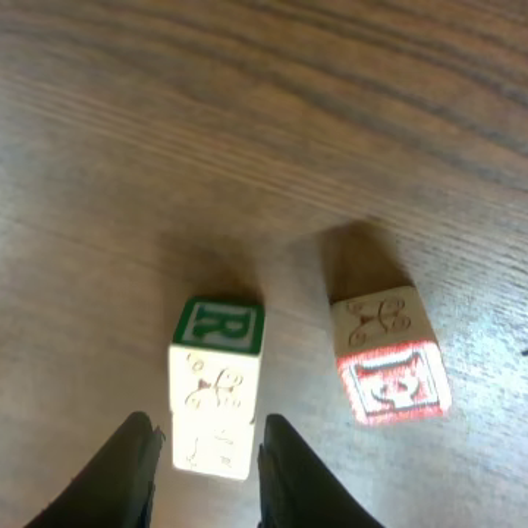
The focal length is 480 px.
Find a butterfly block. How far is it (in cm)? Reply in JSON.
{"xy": [389, 361], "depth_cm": 14.3}
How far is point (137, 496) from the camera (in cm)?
7.8
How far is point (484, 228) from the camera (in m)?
0.148
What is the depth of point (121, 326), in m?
0.193
